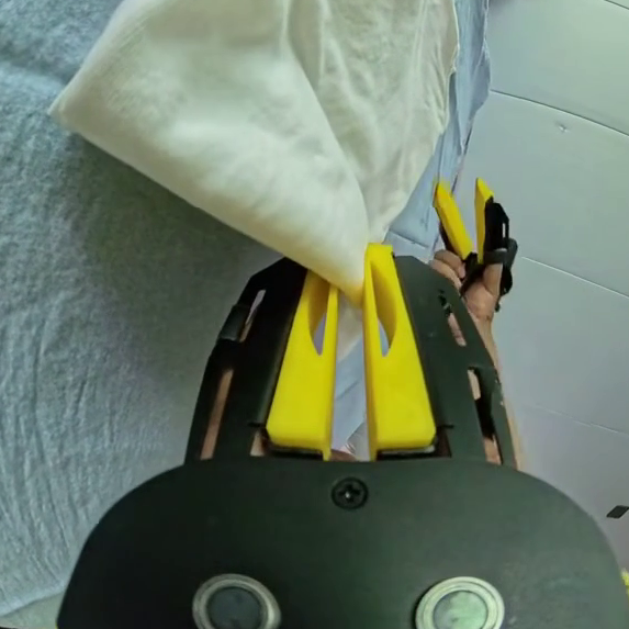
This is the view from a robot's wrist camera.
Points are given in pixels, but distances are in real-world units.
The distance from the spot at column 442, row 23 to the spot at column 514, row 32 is 1.290 m.
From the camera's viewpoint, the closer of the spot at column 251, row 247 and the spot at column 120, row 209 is the spot at column 120, row 209.
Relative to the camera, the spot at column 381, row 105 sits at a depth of 0.210 m.
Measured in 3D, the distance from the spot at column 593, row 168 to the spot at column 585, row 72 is 0.451 m.
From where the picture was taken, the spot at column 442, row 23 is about 0.246 m away.
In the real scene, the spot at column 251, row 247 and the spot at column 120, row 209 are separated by 0.098 m, point to point.
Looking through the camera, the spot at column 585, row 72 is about 0.718 m away.
